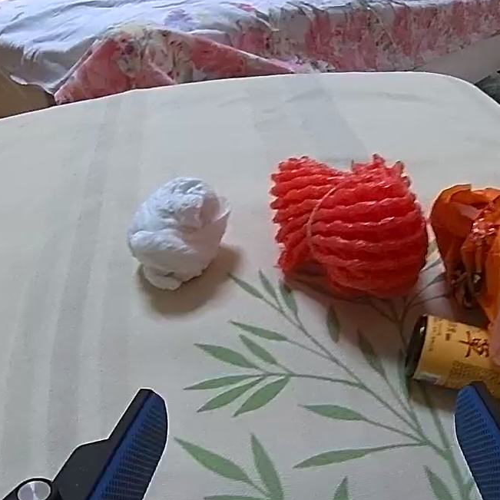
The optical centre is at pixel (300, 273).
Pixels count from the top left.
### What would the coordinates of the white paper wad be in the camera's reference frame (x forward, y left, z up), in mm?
[183, 52, 17]

